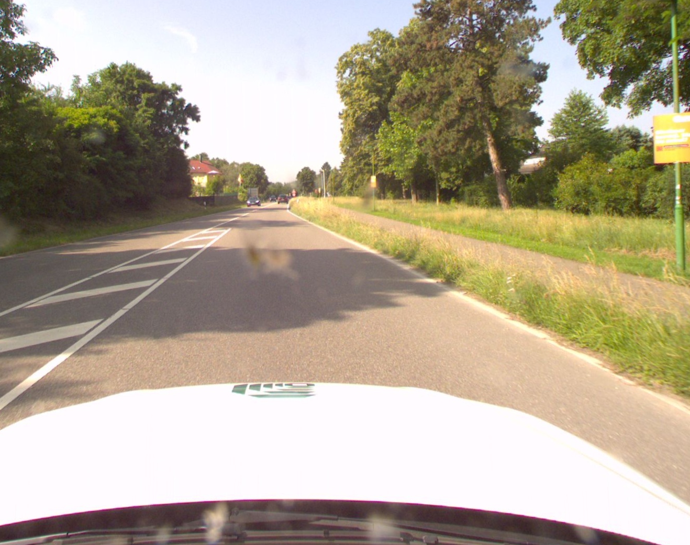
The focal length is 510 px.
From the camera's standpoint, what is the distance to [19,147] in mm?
18793

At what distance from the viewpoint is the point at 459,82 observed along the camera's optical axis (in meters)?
31.3

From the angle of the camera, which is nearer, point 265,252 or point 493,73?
point 265,252

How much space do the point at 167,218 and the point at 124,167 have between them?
5243 mm

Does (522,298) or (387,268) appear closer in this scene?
(522,298)

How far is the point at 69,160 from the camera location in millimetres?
23690

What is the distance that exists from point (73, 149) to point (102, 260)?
49.0ft

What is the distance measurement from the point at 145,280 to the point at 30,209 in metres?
14.8

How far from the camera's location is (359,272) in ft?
33.2

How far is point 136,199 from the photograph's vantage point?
35.6 meters

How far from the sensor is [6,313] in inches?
253

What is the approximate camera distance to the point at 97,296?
296 inches

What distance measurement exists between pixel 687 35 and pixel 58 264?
1315cm

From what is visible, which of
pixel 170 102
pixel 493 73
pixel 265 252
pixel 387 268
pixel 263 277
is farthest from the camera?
pixel 170 102

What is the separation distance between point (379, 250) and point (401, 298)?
242 inches

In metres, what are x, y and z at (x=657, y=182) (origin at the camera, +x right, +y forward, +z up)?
(12.29, 22.29, 3.74)

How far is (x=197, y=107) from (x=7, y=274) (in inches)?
1538

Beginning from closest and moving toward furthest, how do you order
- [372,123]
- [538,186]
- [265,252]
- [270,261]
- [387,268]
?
[387,268] → [270,261] → [265,252] → [538,186] → [372,123]

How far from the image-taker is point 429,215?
27099 mm

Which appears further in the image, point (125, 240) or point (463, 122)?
point (463, 122)

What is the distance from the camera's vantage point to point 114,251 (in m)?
13.9

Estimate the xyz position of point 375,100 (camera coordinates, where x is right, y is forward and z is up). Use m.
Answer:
(2.69, 47.74, 16.25)

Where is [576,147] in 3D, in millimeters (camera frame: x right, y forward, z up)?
(14208, 33764, 7910)
